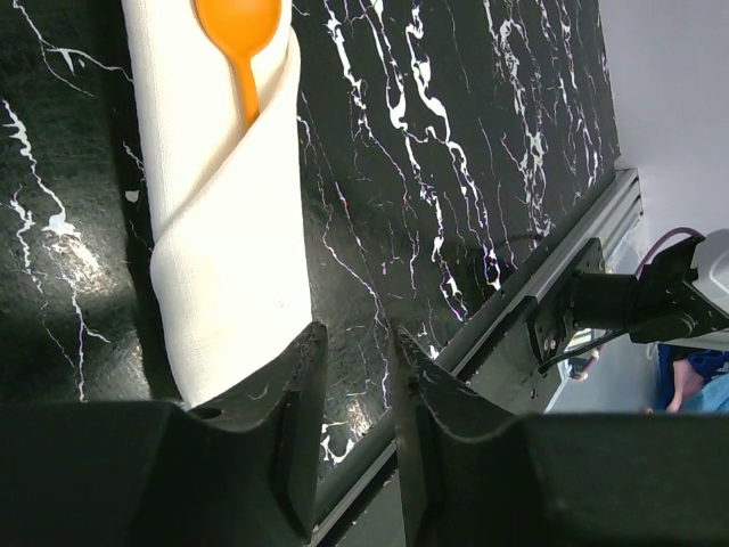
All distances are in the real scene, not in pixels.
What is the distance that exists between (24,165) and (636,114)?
73.8cm

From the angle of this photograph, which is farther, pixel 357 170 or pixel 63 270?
pixel 357 170

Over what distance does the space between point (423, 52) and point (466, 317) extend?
21.1cm

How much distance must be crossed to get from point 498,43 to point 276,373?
40.7 centimetres

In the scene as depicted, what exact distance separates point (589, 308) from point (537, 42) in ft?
0.93

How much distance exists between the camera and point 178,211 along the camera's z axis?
0.591 ft

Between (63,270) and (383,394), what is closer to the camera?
(63,270)

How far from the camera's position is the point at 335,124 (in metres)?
0.27

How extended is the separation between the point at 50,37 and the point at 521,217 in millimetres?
385

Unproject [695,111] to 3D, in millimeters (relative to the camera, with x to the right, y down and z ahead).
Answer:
(450, -228, 600)

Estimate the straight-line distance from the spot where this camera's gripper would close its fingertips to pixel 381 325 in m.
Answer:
0.16

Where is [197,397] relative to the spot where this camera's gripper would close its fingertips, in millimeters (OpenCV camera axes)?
(-70, 31, 38)

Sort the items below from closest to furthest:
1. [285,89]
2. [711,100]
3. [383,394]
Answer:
[285,89] < [383,394] < [711,100]

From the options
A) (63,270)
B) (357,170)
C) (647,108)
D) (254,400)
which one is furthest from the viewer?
(647,108)

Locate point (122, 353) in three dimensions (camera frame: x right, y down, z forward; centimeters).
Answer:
(-10.8, 3.4, 19.5)

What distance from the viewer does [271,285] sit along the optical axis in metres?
0.21

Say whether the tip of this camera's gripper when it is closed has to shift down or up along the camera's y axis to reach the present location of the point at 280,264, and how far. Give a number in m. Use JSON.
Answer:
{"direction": "up", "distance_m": 0.025}

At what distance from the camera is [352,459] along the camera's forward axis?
0.966 ft

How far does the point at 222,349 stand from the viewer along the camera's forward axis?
0.635 feet

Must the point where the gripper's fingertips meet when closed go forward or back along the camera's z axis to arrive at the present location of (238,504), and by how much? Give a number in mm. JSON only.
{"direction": "back", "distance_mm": 92}

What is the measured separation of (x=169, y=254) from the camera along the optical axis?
18.0cm

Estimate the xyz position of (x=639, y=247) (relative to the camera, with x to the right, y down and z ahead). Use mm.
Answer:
(434, -47, 699)

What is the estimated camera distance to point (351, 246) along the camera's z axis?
0.938 ft

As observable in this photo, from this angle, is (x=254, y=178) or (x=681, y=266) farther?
(x=681, y=266)

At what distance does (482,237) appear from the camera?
390 mm

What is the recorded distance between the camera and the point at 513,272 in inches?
16.90
